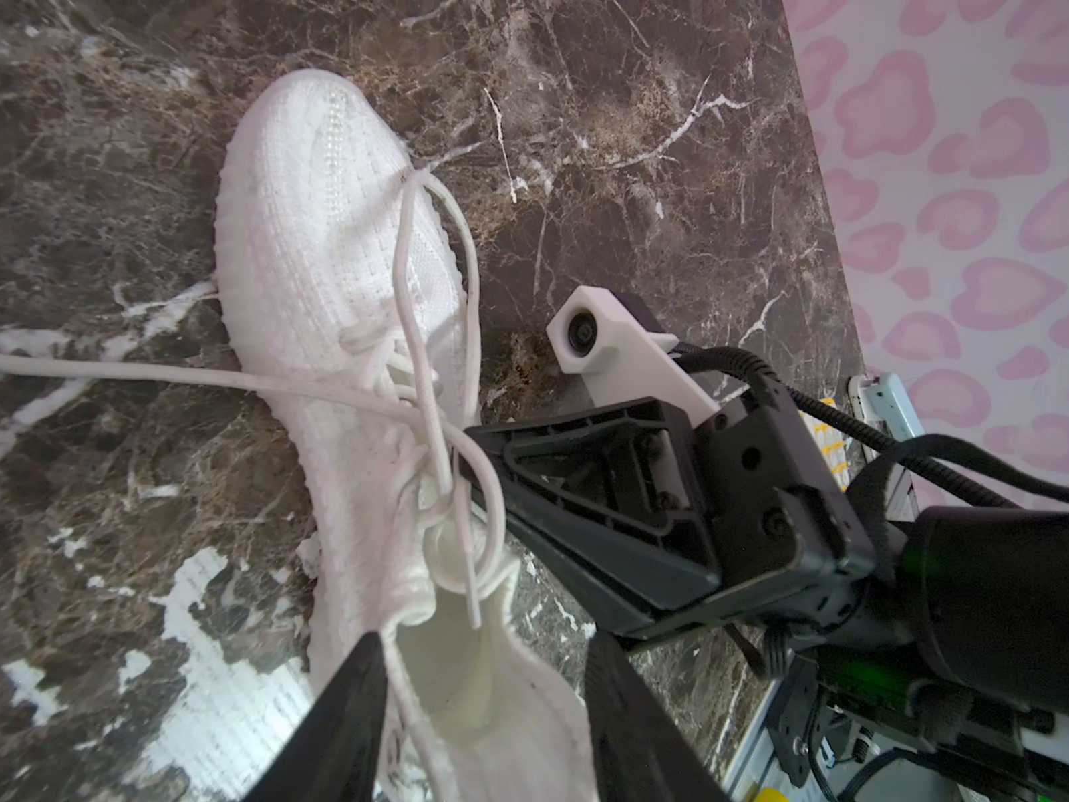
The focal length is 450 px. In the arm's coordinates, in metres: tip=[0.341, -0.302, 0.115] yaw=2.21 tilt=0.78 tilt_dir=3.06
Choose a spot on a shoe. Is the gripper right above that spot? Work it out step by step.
Shoe: pixel (331, 242)
Where the gripper would land: (406, 607)
Offset right in the picture ≈ -0.014 m
Offset up in the picture ≈ 0.107 m
Picture right, in the arm's axes = (cos(yaw), sin(yaw)) = (cos(2.21), sin(2.21)) = (-0.597, 0.803)
Picture up, in the arm's axes = (-sin(yaw), cos(yaw)) = (-0.803, -0.597)
Move = offset right · picture right + offset up · picture up = -0.014 · (-0.597, 0.803) + 0.107 · (-0.803, -0.597) = (-0.078, -0.075) m
Goal = tip + move = (0.341, -0.302) + (-0.078, -0.075) = (0.263, -0.377) m
Distance to move = √((-0.078)² + (-0.075)²) = 0.108 m
Lined up (within 0.02 m)? 0.108 ≥ 0.02, so no
